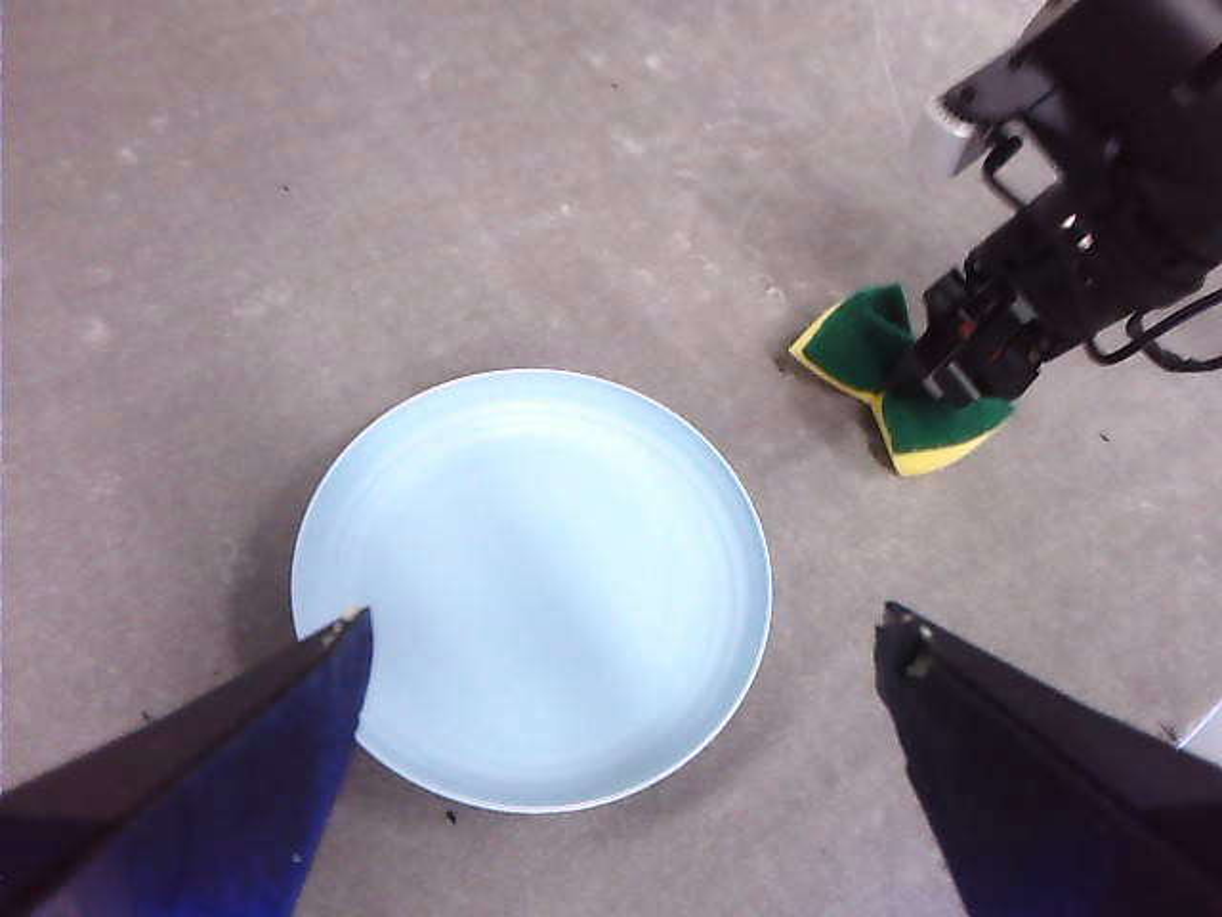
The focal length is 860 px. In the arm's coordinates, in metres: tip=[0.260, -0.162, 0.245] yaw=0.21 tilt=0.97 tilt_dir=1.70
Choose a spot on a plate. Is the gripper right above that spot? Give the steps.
Plate: at (533, 583)
Going straight down, the gripper lands at: (550, 890)
Gap right in the picture ≈ -0.014 m
Gap up in the picture ≈ 0.122 m
Picture right, in the arm's axes = (cos(yaw), sin(yaw)) = (cos(0.21), sin(0.21)) = (0.978, 0.208)
Picture up, in the arm's axes = (-sin(yaw), cos(yaw)) = (-0.208, 0.978)
Move = gap right × picture right + gap up × picture up = -0.014 × (0.978, 0.208) + 0.122 × (-0.208, 0.978) = (-0.039, 0.116) m
New position = tip + move = (0.260, -0.162) + (-0.039, 0.116) = (0.221, -0.046) m
Distance to move = √((-0.039)² + 0.116²) = 0.122 m
Lined up (within 0.02 m)? 0.122 ≥ 0.02, so no
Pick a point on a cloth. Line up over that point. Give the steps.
Cloth: at (865, 344)
Going straight down, the gripper lands at: (550, 890)
Gap right in the picture ≈ 0.152 m
Gap up in the picture ≈ 0.256 m
Picture right, in the arm's axes = (cos(yaw), sin(yaw)) = (cos(0.21), sin(0.21)) = (0.978, 0.208)
Picture up, in the arm's axes = (-sin(yaw), cos(yaw)) = (-0.208, 0.978)
Move = gap right × picture right + gap up × picture up = 0.152 × (0.978, 0.208) + 0.256 × (-0.208, 0.978) = (0.095, 0.282) m
New position = tip + move = (0.260, -0.162) + (0.095, 0.282) = (0.355, 0.120) m
Distance to move = √(0.095² + 0.282²) = 0.298 m
Lined up before moving (within 0.02 m)? 0.298 ≥ 0.02, so no
